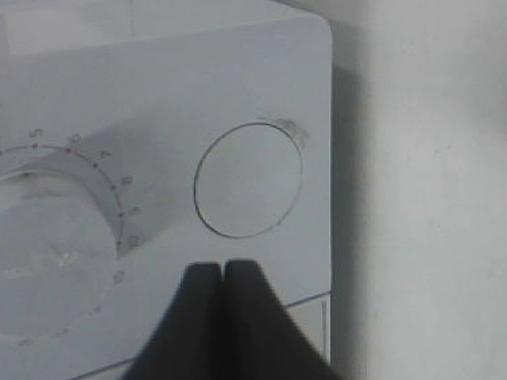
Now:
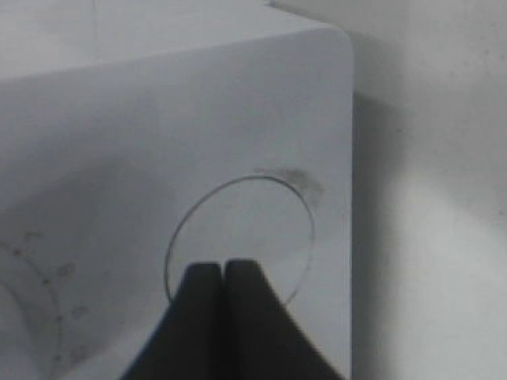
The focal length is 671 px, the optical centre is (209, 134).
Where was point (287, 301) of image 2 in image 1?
[282, 217]
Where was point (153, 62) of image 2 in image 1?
[188, 38]
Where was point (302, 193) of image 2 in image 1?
[293, 137]
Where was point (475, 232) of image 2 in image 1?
[418, 165]
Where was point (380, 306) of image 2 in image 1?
[356, 230]
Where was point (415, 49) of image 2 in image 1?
[380, 33]
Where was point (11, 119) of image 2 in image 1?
[94, 74]
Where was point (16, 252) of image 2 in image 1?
[95, 165]
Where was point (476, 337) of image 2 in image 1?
[419, 243]
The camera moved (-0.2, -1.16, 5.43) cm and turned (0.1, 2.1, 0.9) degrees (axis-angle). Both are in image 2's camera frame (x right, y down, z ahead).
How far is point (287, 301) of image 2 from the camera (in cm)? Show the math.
Same point in image 1: (282, 217)
Lens distortion: small
Corrected for the turn = (282, 217) rotated by (-0.1, -2.1, -0.9) degrees = (259, 217)
Parallax in y = 217 - 301 = -84 px
Pixels from centre = 217 - 134 = 83 px
Depth = (focal length * move down - pixels from centre * move ahead) / parallax = (671 * (-1.16) - 83 * 5.43) / (-84) = (-778.36 - 450.69) / (-84) = -1229.05 / (-84) = 14.6 cm
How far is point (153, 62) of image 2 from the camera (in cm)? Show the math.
Same point in image 1: (188, 38)
Lens distortion: small
Corrected for the turn = (188, 38) rotated by (-0.1, -2.1, -0.9) degrees = (162, 40)
Parallax in y = 40 - 62 = -22 px
Pixels from centre = 40 - 134 = -94 px
Depth = (focal length * move down - pixels from centre * move ahead) / parallax = (671 * (-1.16) - (-94) * 5.43) / (-22) = (-778.36 - (-510.42)) / (-22) = -267.94 / (-22) = 12.2 cm
